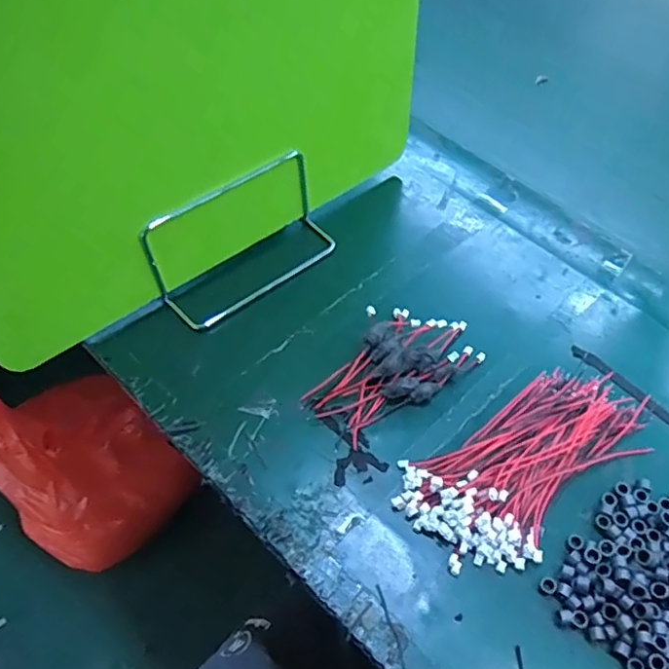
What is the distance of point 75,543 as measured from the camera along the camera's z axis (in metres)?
0.94

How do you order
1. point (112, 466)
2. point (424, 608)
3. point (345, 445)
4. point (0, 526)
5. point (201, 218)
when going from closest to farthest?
point (424, 608) < point (345, 445) < point (201, 218) < point (112, 466) < point (0, 526)

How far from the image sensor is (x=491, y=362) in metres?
0.45

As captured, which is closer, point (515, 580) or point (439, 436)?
point (515, 580)

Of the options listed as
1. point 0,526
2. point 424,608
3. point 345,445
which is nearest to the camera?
point 424,608

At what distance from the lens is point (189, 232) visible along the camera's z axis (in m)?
0.47

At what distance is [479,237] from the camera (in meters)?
0.53

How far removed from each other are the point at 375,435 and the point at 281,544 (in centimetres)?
10.1

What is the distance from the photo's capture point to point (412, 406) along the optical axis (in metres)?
0.43

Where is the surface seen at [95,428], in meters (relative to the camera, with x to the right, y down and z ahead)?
(-0.347, 0.140, 0.874)

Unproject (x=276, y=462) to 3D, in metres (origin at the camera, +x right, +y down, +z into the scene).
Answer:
(-0.040, 0.090, 0.409)

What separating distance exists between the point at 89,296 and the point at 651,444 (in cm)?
41.5

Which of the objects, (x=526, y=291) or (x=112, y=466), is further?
(x=112, y=466)

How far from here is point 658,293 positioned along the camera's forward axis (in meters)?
0.49

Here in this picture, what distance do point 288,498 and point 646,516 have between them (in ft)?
0.79

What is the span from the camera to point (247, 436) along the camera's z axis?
420 millimetres

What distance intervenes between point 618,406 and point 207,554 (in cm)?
76.1

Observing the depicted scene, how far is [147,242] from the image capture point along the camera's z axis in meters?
0.44

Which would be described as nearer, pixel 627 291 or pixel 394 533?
pixel 394 533

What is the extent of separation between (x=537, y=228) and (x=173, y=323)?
33.1cm

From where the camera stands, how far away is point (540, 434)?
403 mm

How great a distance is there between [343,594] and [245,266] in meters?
0.28

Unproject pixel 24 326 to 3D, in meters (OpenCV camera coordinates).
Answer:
(-0.203, -0.004, 0.402)
